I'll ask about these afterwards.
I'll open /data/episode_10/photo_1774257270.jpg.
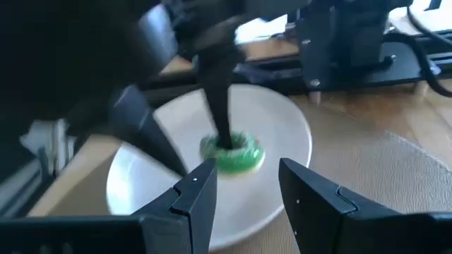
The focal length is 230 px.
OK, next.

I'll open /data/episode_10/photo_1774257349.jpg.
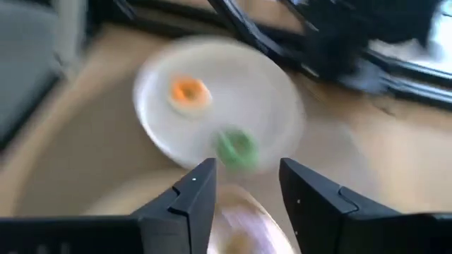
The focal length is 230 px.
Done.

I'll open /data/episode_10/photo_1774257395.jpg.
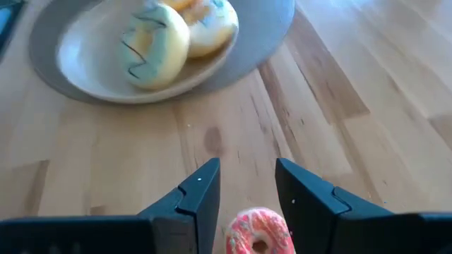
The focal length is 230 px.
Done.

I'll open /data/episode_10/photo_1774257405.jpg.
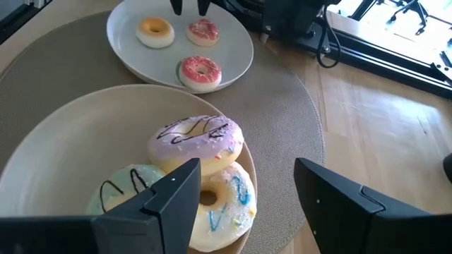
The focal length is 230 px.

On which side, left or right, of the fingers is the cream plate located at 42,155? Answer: left
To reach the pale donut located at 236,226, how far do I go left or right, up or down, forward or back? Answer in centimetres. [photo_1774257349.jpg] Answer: left by 0.5 centimeters, down by 8.5 centimeters, forward by 5.1 centimeters
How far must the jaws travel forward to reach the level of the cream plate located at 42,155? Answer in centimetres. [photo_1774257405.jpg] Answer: 7.3 centimeters
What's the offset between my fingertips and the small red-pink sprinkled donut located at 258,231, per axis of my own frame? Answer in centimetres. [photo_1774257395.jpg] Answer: right by 0.9 centimeters, down by 6.6 centimeters, forward by 2.7 centimeters
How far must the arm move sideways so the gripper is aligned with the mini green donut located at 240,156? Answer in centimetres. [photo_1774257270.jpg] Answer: left by 0.4 centimeters
